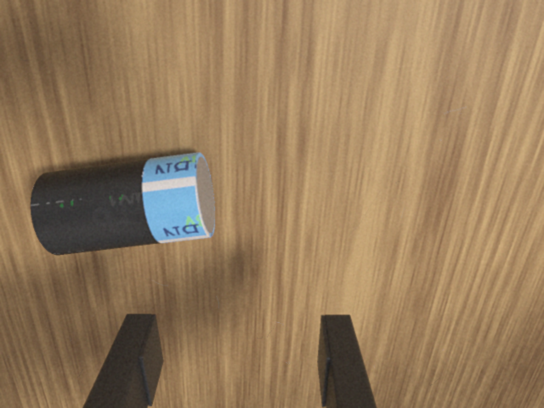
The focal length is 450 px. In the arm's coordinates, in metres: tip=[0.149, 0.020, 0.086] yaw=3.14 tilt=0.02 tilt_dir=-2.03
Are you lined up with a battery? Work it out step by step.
Battery: pixel (124, 205)
Where the gripper would land: (247, 226)
Error right in the picture: about -0.041 m
Error up in the picture: about 0.029 m
Picture right, in the arm's axes = (cos(yaw), sin(yaw)) = (cos(3.14), sin(3.14)) = (-1.000, 0.002)
Picture up, in the arm's axes = (-sin(yaw), cos(yaw)) = (-0.002, -1.000)
Move = error right * picture right + error up * picture up = -0.041 * (-1.000, 0.002) + 0.029 * (-0.002, -1.000) = (0.041, -0.029) m
Target = tip + move = (0.149, 0.020) + (0.041, -0.029) = (0.190, -0.009) m
Distance to move = sqrt(0.041^2 + (-0.029)^2) = 0.050 m
Lined up (within 0.02 m)? 0.050 >= 0.02, so no
